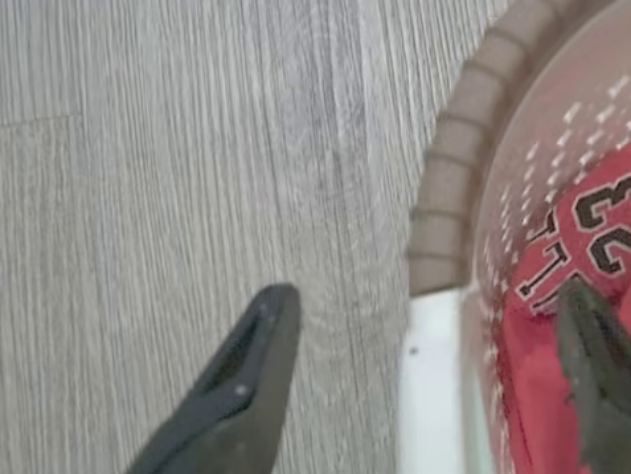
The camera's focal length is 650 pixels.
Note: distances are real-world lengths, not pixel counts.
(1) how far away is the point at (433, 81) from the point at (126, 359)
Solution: roughly 0.167 m
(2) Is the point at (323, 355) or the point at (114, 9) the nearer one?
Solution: Looks like the point at (323, 355).
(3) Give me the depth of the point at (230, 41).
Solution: 0.286 m, roughly.
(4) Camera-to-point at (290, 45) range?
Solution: Looks like 0.280 m.
